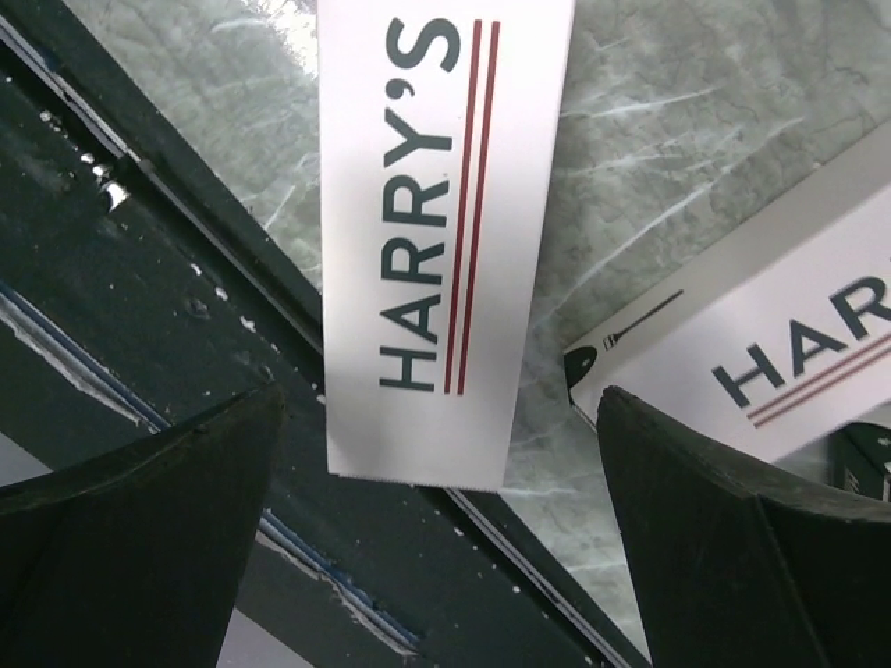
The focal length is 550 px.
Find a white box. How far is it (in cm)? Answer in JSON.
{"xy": [759, 347], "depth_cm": 14.5}
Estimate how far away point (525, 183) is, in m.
0.132
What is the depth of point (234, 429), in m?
0.119
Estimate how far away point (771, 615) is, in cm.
6.7
